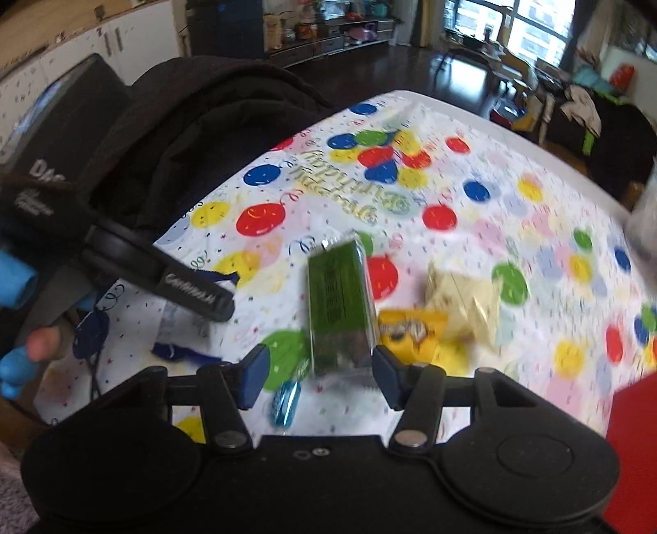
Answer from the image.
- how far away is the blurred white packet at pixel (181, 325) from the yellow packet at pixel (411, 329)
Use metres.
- 0.182 m
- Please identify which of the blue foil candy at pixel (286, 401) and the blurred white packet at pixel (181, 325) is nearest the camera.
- the blue foil candy
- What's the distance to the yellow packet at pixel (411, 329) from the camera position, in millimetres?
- 208 mm
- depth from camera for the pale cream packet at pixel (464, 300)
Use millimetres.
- 205 mm
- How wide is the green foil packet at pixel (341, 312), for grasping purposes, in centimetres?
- 4.8 cm
